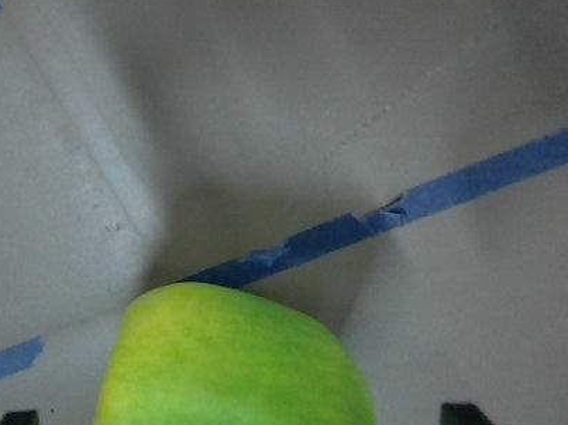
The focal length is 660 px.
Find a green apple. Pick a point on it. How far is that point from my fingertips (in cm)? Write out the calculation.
Where the fingertips would meet: pixel (235, 421), depth ≈ 16.0 cm
Green apple: pixel (236, 418), depth ≈ 14.8 cm
Ahead = object depth − fingertip depth = 14.8 − 16.0 = -1.2 cm
Right of the fingertips ≈ -0.1 cm
Down from the fingertips ≈ -0.5 cm
Total distance = √(ahead² + right² + down²) = √((-1.2)² + (-0.1)² + (-0.5)²) = 1.3 cm
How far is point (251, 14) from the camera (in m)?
0.17
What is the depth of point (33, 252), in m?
0.20
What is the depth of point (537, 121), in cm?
16.8
